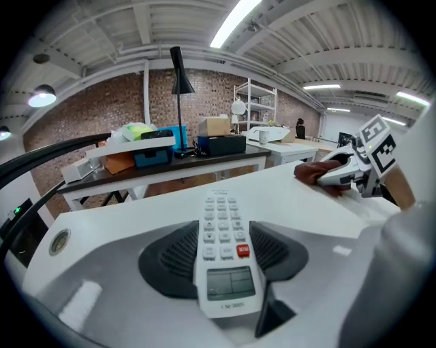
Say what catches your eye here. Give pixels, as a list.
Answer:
- grey display [230, 283]

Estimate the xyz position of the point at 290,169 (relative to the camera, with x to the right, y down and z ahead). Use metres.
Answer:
(0.221, -0.010, 0.292)

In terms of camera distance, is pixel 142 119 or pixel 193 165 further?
pixel 142 119

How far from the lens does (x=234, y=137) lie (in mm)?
465

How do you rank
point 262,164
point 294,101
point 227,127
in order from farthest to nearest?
point 294,101 > point 262,164 > point 227,127

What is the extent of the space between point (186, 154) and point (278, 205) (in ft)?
1.38

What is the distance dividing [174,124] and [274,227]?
8.436 feet

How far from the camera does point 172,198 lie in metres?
0.17

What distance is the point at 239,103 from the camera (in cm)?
81.3

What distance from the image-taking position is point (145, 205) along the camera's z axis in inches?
5.99

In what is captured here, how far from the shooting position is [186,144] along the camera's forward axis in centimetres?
66.8

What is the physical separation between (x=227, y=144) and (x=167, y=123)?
7.262ft

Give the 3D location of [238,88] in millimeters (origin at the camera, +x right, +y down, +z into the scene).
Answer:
(444, -2070, 2129)

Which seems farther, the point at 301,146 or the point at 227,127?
the point at 301,146

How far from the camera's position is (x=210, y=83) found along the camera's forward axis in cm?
202.8

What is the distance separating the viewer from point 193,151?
1.568ft

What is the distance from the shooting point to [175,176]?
0.40m

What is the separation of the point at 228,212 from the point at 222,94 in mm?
2934
